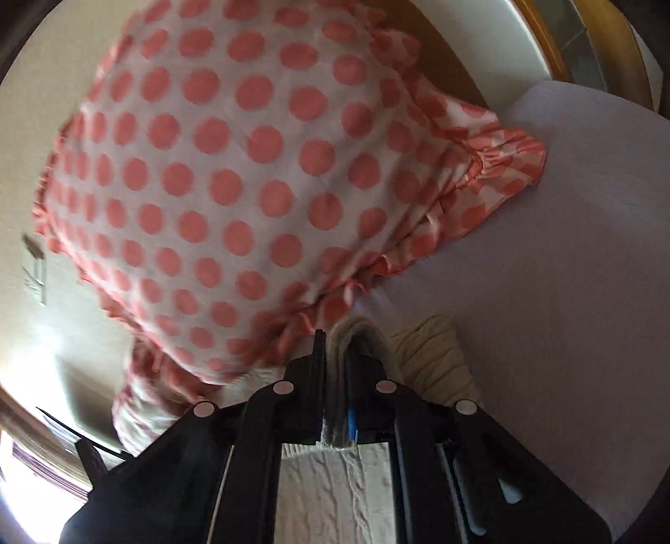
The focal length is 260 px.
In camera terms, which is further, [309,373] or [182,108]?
[182,108]

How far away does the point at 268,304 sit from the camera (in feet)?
0.721

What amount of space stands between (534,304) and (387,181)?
0.439 ft

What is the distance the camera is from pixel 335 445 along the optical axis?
0.299ft

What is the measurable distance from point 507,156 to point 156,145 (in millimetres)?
283

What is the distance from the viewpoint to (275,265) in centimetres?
20.2

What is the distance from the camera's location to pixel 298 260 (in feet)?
0.664

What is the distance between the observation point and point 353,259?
211mm

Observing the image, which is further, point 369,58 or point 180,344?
point 180,344

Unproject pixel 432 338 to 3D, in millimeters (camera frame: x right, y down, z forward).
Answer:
(59, 39, 140)

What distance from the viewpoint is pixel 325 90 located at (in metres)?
0.149

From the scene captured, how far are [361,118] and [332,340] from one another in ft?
0.495

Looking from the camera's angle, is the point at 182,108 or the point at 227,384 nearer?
the point at 182,108

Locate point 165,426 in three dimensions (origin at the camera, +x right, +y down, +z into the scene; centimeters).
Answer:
(-26.8, 24.9, 29.9)

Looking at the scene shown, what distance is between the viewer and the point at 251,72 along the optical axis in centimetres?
13.4

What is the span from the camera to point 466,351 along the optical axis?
137 millimetres

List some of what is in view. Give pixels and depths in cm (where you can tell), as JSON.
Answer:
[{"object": "bright window", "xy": [25, 481]}, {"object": "frilled polka-dot pillow", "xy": [235, 176], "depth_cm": 16.8}, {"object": "lilac bed cover", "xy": [565, 272]}]

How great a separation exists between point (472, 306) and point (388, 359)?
0.073 m
